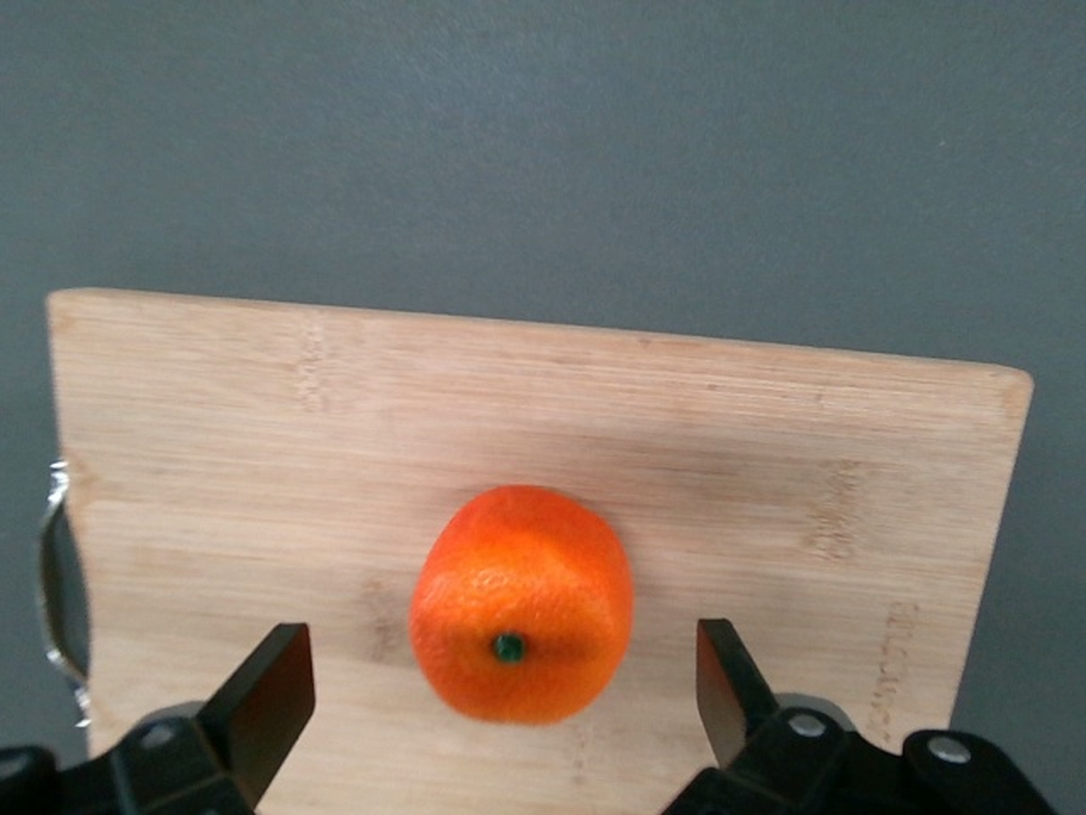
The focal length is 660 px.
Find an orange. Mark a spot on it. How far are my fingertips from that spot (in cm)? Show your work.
Where the fingertips would meet: at (506, 663), depth ≈ 16.4 cm
Orange: at (521, 601), depth ≈ 17.8 cm
Forward = object depth - fingertip depth = 17.8 - 16.4 = 1.4 cm
Right of the fingertips ≈ 0.3 cm
Down from the fingertips ≈ -1.2 cm
Straight-line distance = √(forward² + right² + down²) = √(1.4² + 0.3² + (-1.2)²) = 1.9 cm
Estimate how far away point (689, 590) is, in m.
0.234
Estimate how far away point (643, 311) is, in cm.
22.6
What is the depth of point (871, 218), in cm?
21.7
